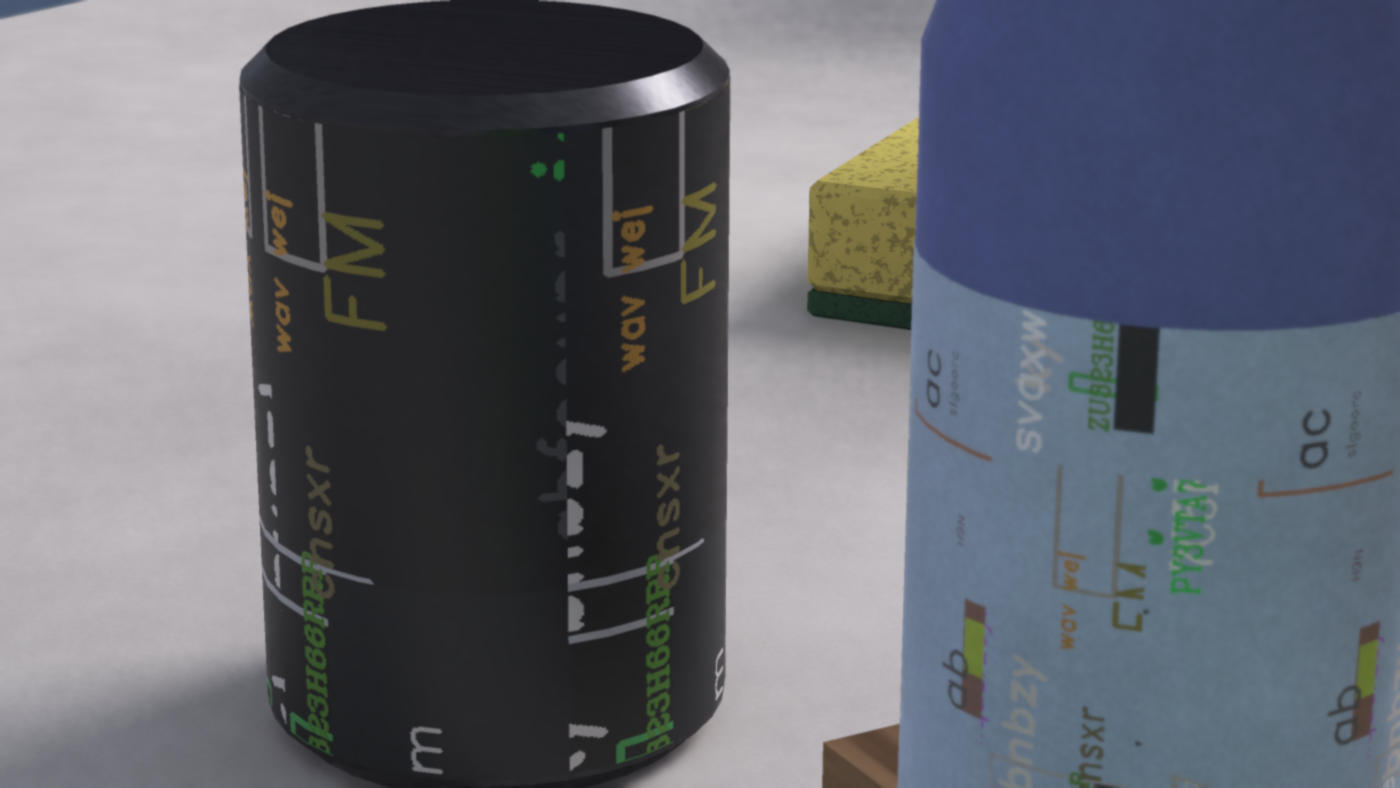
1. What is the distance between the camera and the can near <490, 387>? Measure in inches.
The depth is 16.8 inches.
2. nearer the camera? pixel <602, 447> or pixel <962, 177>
Pixel <962, 177>, by the look of it.
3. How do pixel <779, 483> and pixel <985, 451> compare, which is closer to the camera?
pixel <985, 451>
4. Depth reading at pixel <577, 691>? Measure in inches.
I'd estimate 17.6 inches.
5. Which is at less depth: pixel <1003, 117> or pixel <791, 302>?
That's pixel <1003, 117>.
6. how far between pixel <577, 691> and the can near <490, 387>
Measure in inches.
Roughly 2.0 inches in a straight line.
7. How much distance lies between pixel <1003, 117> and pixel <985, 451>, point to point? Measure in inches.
Approximately 1.4 inches.
